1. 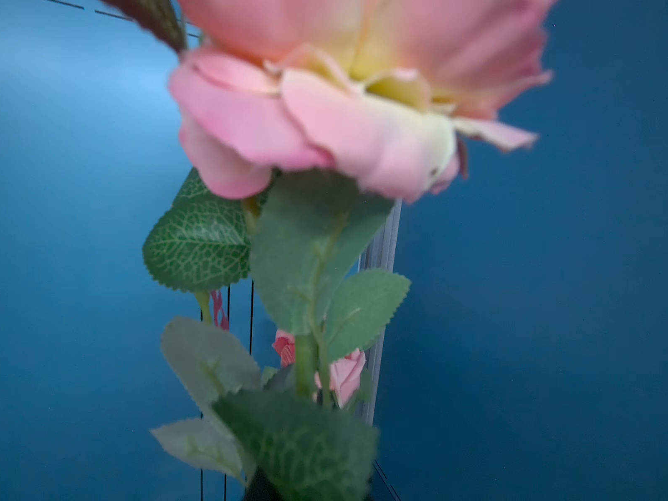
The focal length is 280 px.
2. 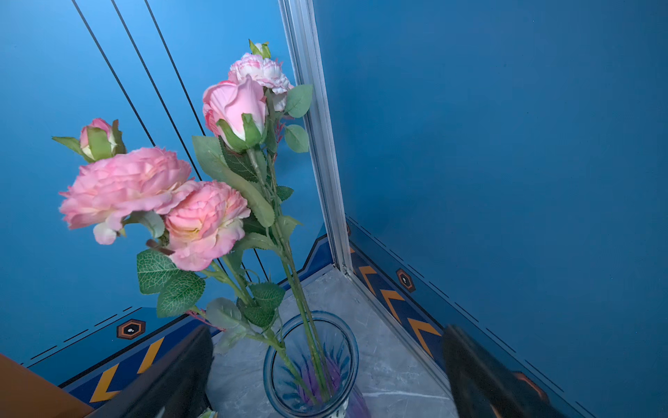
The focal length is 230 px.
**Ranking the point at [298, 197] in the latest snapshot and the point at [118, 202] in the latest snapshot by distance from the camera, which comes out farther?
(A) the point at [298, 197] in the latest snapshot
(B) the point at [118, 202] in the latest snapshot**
A

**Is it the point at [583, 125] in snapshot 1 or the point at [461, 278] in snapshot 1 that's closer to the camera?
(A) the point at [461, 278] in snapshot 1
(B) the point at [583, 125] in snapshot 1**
B

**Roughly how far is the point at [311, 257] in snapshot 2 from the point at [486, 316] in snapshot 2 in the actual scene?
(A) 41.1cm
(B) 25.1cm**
A

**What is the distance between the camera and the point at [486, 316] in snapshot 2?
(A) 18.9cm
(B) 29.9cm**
B

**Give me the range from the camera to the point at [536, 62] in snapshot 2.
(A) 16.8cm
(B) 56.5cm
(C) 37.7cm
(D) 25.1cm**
A

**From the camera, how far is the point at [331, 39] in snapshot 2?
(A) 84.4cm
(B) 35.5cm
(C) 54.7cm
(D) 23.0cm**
B

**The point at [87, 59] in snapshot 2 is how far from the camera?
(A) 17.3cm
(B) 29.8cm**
B

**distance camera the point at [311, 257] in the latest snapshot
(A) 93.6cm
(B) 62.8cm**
B

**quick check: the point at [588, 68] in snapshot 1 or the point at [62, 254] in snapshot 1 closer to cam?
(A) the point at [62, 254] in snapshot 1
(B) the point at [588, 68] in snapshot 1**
B

